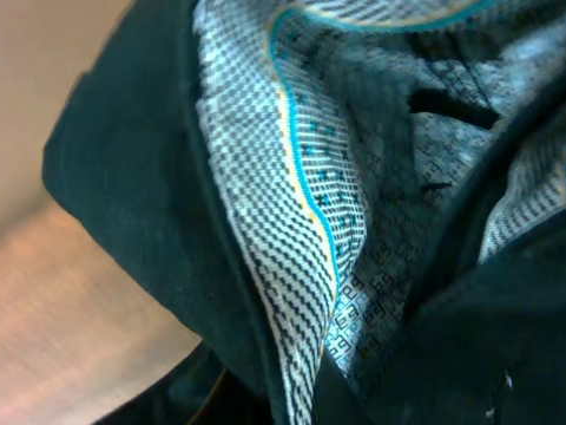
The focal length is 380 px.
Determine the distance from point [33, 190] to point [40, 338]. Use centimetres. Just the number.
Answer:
7.9
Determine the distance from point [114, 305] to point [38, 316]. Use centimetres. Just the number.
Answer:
4.6
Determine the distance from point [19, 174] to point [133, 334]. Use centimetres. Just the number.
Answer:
10.2
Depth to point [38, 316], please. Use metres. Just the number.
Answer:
0.206
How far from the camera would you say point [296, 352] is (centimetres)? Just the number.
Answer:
6.9
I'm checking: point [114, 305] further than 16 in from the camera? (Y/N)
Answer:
N
